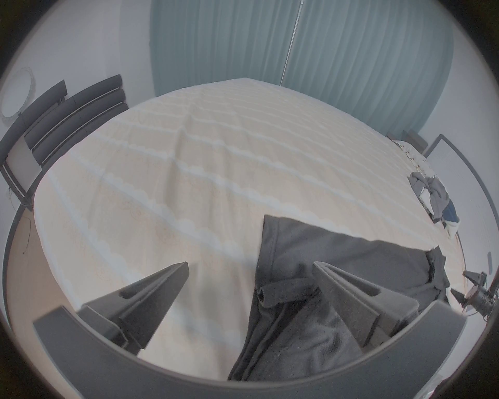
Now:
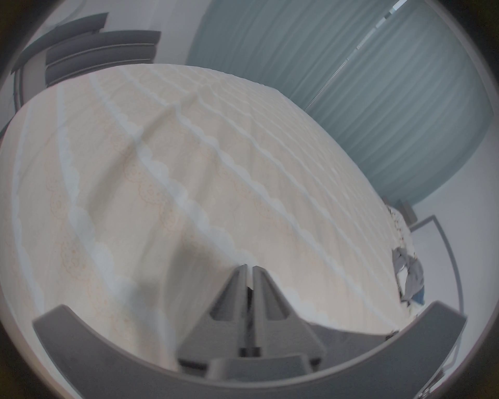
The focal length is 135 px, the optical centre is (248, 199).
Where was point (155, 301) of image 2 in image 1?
[225, 236]
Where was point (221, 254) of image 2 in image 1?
[254, 201]
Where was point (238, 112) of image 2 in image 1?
[226, 114]
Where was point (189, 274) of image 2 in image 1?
[239, 215]
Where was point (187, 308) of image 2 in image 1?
[245, 234]
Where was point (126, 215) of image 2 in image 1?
[190, 198]
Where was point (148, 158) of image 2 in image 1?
[186, 166]
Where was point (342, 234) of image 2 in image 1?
[343, 172]
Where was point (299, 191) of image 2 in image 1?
[293, 151]
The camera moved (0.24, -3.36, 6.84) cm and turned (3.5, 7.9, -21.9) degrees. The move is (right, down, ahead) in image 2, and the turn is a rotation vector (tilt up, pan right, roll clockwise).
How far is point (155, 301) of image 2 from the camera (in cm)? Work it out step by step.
Match in image 1: (225, 236)
Lens distortion: too large to triangulate
Depth by eye ≈ 6.2 cm
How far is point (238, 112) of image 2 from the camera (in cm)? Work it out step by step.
Match in image 1: (226, 114)
Lens distortion: too large to triangulate
Depth by eye ≈ 25.8 cm
